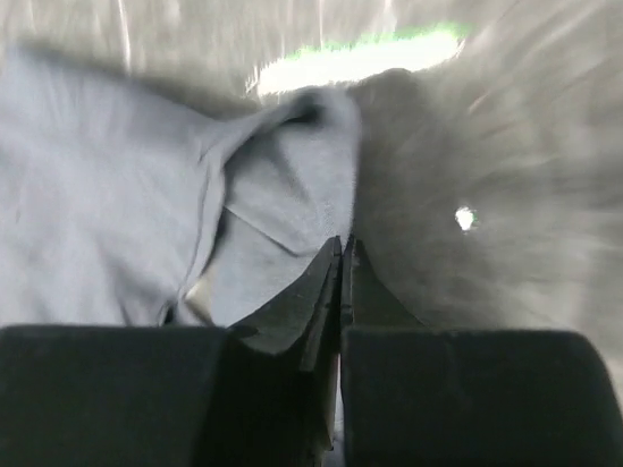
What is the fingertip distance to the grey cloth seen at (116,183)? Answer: ~16.9 cm
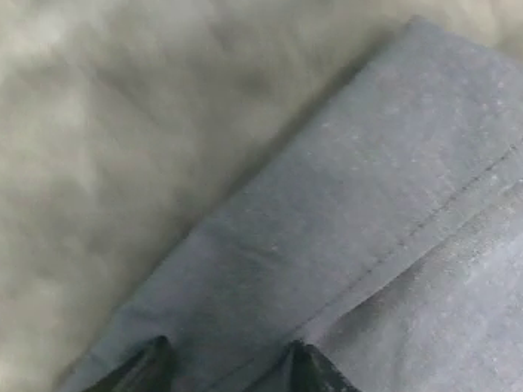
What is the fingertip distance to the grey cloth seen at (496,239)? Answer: ~8.0 cm
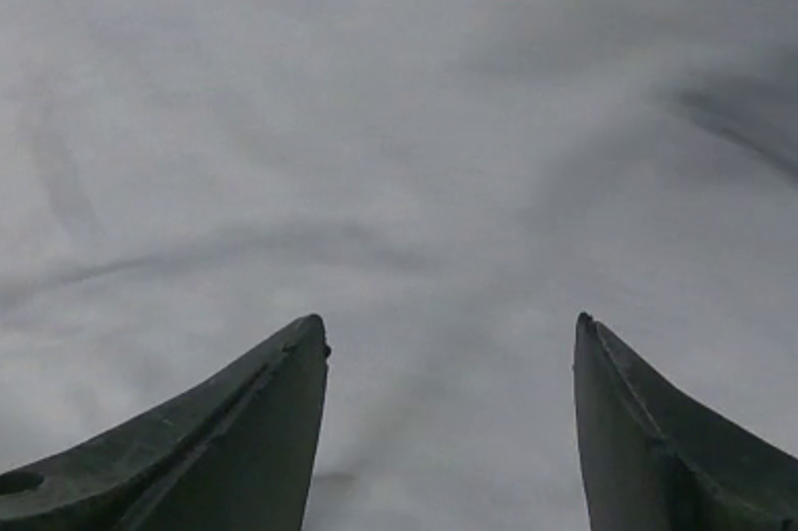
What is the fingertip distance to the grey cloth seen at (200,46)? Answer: ~11.8 cm
